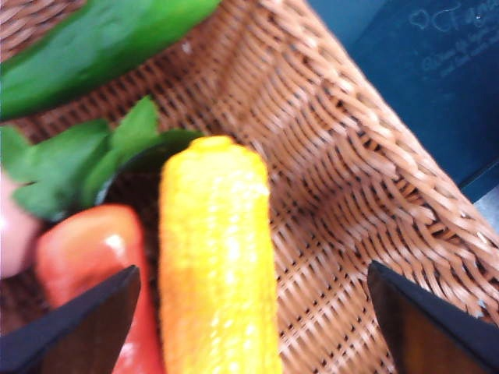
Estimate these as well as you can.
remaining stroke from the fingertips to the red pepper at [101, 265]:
0.7cm.
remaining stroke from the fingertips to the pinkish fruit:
1.7cm.
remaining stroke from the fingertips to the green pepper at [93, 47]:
5.5cm.
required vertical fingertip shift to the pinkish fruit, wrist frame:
0.2cm up.
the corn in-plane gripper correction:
1.4cm left, 0.1cm up.
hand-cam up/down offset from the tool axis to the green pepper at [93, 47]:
7.4cm up.
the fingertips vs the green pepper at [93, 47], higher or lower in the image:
Lower.
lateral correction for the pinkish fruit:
Left.
